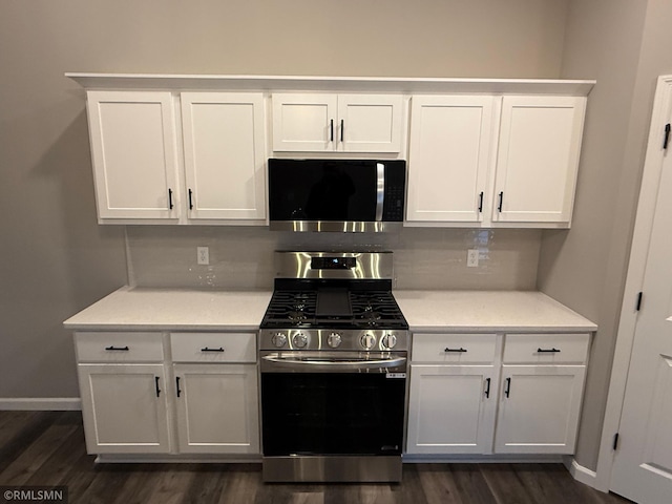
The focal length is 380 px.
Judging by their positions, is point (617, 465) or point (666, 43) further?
point (617, 465)

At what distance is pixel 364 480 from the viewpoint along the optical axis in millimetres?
2102

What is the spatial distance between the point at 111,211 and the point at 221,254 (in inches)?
27.0

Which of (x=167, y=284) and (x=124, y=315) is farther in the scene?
(x=167, y=284)

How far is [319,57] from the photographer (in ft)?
7.84

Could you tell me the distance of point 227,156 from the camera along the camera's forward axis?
2178 millimetres

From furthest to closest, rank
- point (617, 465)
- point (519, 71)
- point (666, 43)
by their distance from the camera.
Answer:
point (519, 71) > point (617, 465) > point (666, 43)

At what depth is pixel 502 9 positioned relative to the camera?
92.9 inches

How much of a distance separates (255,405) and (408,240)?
1402mm

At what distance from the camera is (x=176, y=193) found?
222 cm

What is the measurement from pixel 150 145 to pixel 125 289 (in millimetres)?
1010

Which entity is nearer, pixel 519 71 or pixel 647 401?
pixel 647 401

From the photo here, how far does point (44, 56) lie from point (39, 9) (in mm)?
255

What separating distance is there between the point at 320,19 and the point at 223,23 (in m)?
0.59

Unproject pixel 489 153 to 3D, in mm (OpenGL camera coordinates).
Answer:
(879, 561, -2195)

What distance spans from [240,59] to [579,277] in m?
2.40

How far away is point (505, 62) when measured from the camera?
7.93 feet

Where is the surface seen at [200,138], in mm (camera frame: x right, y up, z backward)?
(-761, 638, -2152)

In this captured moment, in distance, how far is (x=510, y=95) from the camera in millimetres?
2137

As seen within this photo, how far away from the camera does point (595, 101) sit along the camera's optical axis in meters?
2.08

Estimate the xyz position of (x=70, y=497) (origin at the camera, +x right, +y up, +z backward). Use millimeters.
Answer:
(-1394, -1290, -2021)

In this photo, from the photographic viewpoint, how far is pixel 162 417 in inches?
83.9

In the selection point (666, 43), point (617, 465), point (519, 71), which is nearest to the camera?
point (666, 43)
